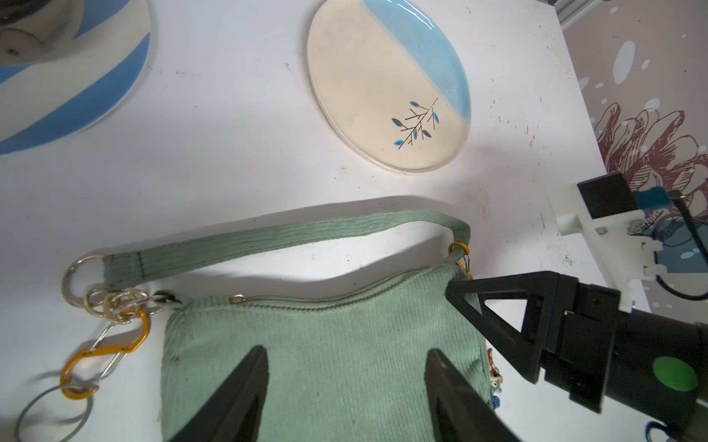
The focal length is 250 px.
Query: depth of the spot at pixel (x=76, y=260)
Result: It's roughly 15.6 centimeters from the lens.
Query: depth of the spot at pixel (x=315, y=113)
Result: It's roughly 24.2 centimeters from the lens.
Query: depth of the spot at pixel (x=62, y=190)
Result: It's roughly 15.9 centimeters from the lens.
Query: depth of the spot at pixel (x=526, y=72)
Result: It's roughly 40.8 centimeters from the lens.
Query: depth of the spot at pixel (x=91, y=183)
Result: It's roughly 16.5 centimeters from the lens.
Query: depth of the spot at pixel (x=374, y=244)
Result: It's roughly 24.4 centimeters from the lens.
